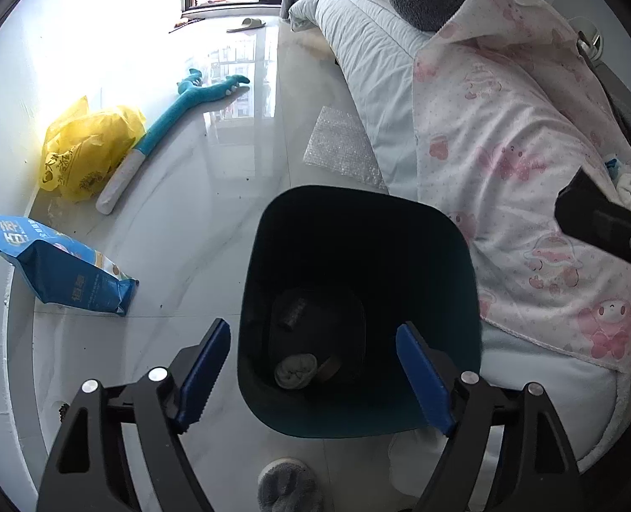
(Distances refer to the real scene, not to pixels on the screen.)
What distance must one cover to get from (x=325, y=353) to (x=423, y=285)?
213mm

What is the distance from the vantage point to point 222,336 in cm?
10.5

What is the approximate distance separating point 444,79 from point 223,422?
2.050 feet

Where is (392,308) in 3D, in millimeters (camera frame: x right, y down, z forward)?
(125, 85, 405)

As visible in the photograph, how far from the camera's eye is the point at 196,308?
44.2 cm

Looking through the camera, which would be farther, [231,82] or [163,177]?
[231,82]

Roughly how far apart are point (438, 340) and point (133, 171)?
724 millimetres

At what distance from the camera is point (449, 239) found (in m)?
0.261

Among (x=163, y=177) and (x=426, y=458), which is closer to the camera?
(x=426, y=458)

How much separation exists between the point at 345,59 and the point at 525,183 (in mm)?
544

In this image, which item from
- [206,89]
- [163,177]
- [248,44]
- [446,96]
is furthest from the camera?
[248,44]

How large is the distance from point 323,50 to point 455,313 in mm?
1282

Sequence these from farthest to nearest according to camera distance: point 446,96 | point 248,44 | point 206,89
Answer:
point 248,44 → point 206,89 → point 446,96

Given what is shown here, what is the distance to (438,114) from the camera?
0.832 ft

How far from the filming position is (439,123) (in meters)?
0.253

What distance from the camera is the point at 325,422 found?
7.60 inches

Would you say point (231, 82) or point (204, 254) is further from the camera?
point (231, 82)

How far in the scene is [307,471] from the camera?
0.331m

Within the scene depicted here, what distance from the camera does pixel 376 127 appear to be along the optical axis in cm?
40.0

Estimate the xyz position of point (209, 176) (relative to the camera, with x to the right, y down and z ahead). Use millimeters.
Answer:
(-253, -190, 561)

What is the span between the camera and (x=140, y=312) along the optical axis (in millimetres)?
413

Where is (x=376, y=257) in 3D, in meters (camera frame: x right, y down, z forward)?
(0.085, 0.002, 0.352)

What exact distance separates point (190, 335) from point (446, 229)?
0.442 m
